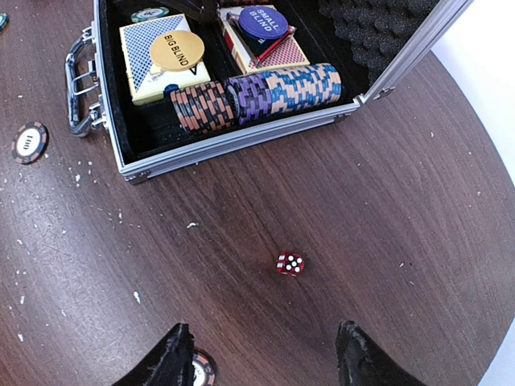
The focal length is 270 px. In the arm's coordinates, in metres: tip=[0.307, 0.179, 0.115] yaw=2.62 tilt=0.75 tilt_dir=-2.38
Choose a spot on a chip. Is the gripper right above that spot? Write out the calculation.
Chip: at (29, 144)
Spot straight below the gripper: (230, 306)
Offset right in the picture ≈ -0.183 m
Offset up in the picture ≈ 0.118 m
Picture right, in the arm's axes = (cos(yaw), sin(yaw)) = (cos(2.62), sin(2.62)) = (-0.867, 0.498)
Picture up, in the arm's axes = (-sin(yaw), cos(yaw)) = (-0.498, -0.867)
Move = offset right × picture right + offset up × picture up = -0.183 × (-0.867, 0.498) + 0.118 × (-0.498, -0.867) = (0.100, -0.193) m
Goal = tip + move = (0.307, 0.179) + (0.100, -0.193) = (0.407, -0.014) m
Distance to move = √(0.100² + (-0.193)²) = 0.217 m
Lined up (within 0.02 m)? 0.217 ≥ 0.02, so no
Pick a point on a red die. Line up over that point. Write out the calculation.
Red die: at (290, 263)
Spot straight below the gripper: (230, 306)
Offset right in the picture ≈ 0.046 m
Offset up in the picture ≈ 0.032 m
Picture right, in the arm's axes = (cos(yaw), sin(yaw)) = (cos(2.62), sin(2.62)) = (-0.867, 0.498)
Picture up, in the arm's axes = (-sin(yaw), cos(yaw)) = (-0.498, -0.867)
Move = offset right × picture right + offset up × picture up = 0.046 × (-0.867, 0.498) + 0.032 × (-0.498, -0.867) = (-0.056, -0.005) m
Goal = tip + move = (0.307, 0.179) + (-0.056, -0.005) = (0.251, 0.174) m
Distance to move = √((-0.056)² + (-0.005)²) = 0.056 m
Lined up to begin with (within 0.02 m)? 0.056 ≥ 0.02, so no
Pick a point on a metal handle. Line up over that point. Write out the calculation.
Metal handle: at (79, 128)
Spot straight below the gripper: (230, 306)
Offset right in the picture ≈ -0.126 m
Offset up in the picture ≈ 0.127 m
Picture right, in the arm's axes = (cos(yaw), sin(yaw)) = (cos(2.62), sin(2.62)) = (-0.867, 0.498)
Picture up, in the arm's axes = (-sin(yaw), cos(yaw)) = (-0.498, -0.867)
Move = offset right × picture right + offset up × picture up = -0.126 × (-0.867, 0.498) + 0.127 × (-0.498, -0.867) = (0.046, -0.173) m
Goal = tip + move = (0.307, 0.179) + (0.046, -0.173) = (0.353, 0.006) m
Distance to move = √(0.046² + (-0.173)²) = 0.179 m
Lined up to begin with (within 0.02 m)? 0.179 ≥ 0.02, so no
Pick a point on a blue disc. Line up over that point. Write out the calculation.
Blue disc: at (261, 22)
Spot straight below the gripper: (230, 306)
Offset right in the picture ≈ 0.015 m
Offset up in the picture ≈ 0.238 m
Picture right, in the arm's axes = (cos(yaw), sin(yaw)) = (cos(2.62), sin(2.62)) = (-0.867, 0.498)
Picture up, in the arm's axes = (-sin(yaw), cos(yaw)) = (-0.498, -0.867)
Move = offset right × picture right + offset up × picture up = 0.015 × (-0.867, 0.498) + 0.238 × (-0.498, -0.867) = (-0.132, -0.199) m
Goal = tip + move = (0.307, 0.179) + (-0.132, -0.199) = (0.175, -0.020) m
Distance to move = √((-0.132)² + (-0.199)²) = 0.239 m
Lined up to begin with (within 0.02 m)? 0.239 ≥ 0.02, so no
